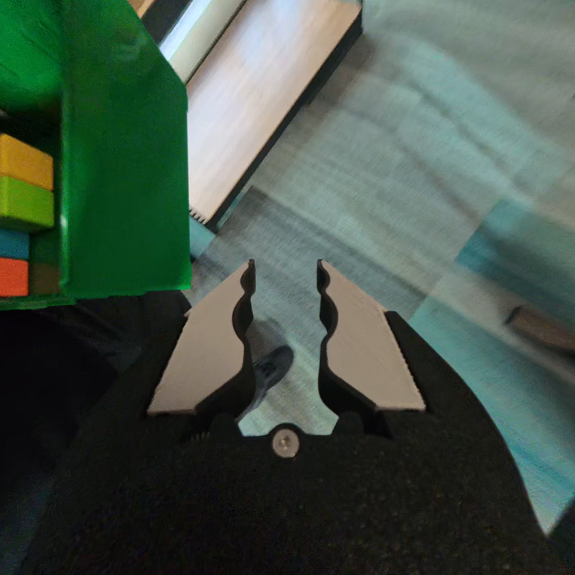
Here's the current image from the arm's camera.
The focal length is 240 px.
If I'm looking through this camera, how far away is the spot at (x=73, y=241), in meters? Reply in plain English.
I'd estimate 0.122 meters.
How far off is the spot at (x=125, y=273) from whoever took this picture, in meters? Reply in plain English.
Close to 0.154 meters.
Say the depth of the spot at (x=133, y=156). Give it in meters. Reply in plain English.
It's about 0.161 meters away.
